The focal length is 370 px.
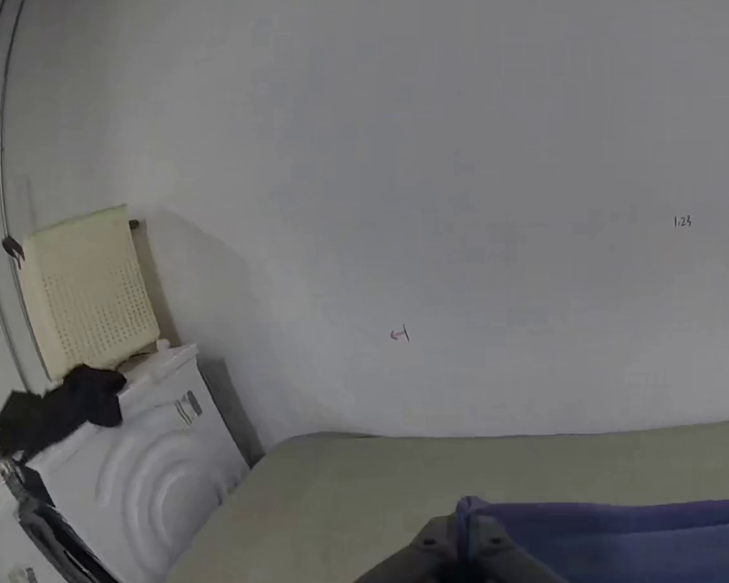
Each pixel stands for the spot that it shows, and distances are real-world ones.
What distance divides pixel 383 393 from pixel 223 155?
30.35 inches

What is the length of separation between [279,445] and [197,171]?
31.95 inches

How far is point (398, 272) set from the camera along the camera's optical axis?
0.816 metres

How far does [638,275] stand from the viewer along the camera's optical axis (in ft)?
1.933

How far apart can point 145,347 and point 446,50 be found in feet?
3.774

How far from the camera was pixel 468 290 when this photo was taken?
75.7cm

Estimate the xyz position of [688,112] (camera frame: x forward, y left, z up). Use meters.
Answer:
(0.469, -0.573, 0.399)

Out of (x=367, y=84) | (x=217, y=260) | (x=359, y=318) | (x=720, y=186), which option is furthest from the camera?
(x=217, y=260)

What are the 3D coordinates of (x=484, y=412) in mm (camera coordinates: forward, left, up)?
(808, -283, -288)

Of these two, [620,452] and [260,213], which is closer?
[620,452]

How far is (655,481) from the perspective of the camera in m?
0.454

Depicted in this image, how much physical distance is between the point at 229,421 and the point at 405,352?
0.770 m

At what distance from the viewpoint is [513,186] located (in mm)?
666

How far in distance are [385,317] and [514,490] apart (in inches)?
18.82

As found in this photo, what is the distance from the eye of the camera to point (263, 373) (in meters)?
1.089

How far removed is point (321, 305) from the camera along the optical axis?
3.042 ft

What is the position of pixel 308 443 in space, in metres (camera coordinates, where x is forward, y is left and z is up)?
(0.965, 0.170, -0.410)

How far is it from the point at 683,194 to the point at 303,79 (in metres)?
0.849

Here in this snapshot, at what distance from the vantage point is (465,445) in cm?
78.4

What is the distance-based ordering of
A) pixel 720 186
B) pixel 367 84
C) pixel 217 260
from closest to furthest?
pixel 720 186
pixel 367 84
pixel 217 260

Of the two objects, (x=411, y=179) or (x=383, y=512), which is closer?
(x=383, y=512)

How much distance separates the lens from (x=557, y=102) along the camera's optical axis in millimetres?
587

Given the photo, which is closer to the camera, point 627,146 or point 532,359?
point 627,146
